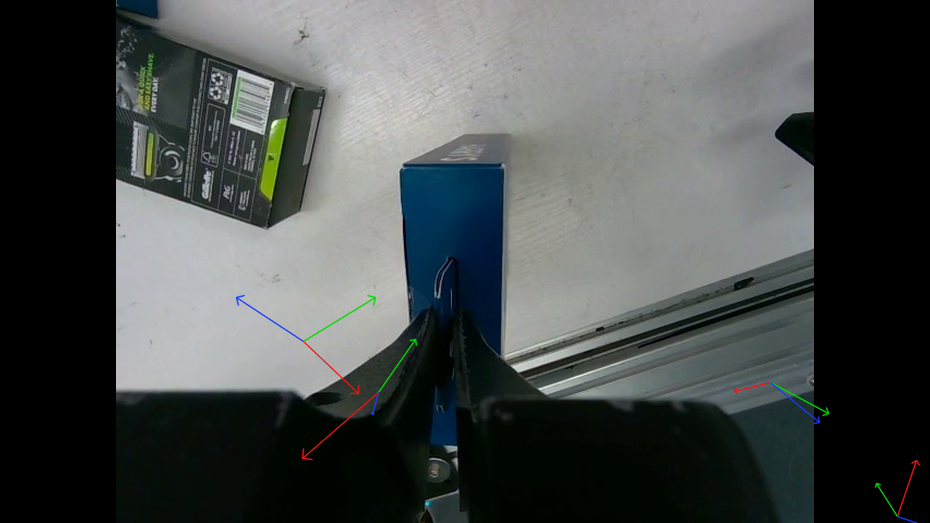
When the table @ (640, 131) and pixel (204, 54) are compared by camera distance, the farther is the table @ (640, 131).
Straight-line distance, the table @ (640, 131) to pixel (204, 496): 33 centimetres.
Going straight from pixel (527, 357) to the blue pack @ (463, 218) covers 25 centimetres.
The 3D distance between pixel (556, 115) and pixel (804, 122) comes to 15 centimetres.
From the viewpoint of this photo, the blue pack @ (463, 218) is 15 centimetres away.
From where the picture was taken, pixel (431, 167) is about 15 centimetres away.
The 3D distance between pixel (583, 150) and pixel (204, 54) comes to 25 centimetres.
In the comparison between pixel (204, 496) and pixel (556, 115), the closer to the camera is pixel (204, 496).
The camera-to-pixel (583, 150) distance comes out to 31 centimetres.
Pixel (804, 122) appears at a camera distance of 20 centimetres.
